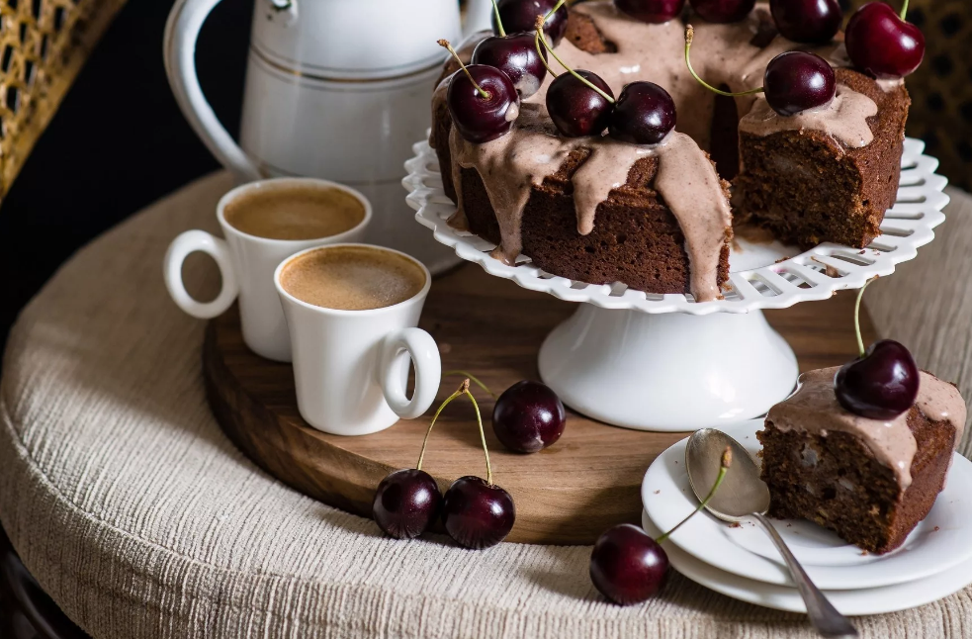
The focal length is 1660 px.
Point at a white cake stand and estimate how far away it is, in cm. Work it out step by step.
Location: (687, 332)
Opposite edges: (462, 257), (932, 237)
Span in the image = √((932 − 462)² + (257 − 237)²) = 470 px
Physical span ≈ 19.3 cm
Distance = focal length × physical span / span in the image = 1660 × 19.3 / 470 = 68.2 cm
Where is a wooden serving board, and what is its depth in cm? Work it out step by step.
Location: (455, 448)
Opposite edges: (222, 423), (870, 339)
Span in the image = √((870 − 222)² + (423 − 339)²) = 653 px
Physical span ≈ 26.6 cm
Distance = focal length × physical span / span in the image = 1660 × 26.6 / 653 = 67.6 cm
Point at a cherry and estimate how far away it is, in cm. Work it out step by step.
Location: (477, 499)
Opposite edges: (465, 380), (483, 546)
Span in the image = √((483 − 465)² + (546 − 380)²) = 167 px
Physical span ≈ 6.2 cm
Distance = focal length × physical span / span in the image = 1660 × 6.2 / 167 = 61.6 cm
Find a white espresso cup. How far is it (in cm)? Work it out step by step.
Location: (251, 266)
Opposite edges: (200, 318), (336, 183)
Span in the image = √((336 − 200)² + (318 − 183)²) = 192 px
Physical span ≈ 8.2 cm
Distance = focal length × physical span / span in the image = 1660 × 8.2 / 192 = 70.9 cm
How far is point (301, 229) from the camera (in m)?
0.72
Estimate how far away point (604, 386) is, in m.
0.69
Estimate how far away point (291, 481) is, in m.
0.67
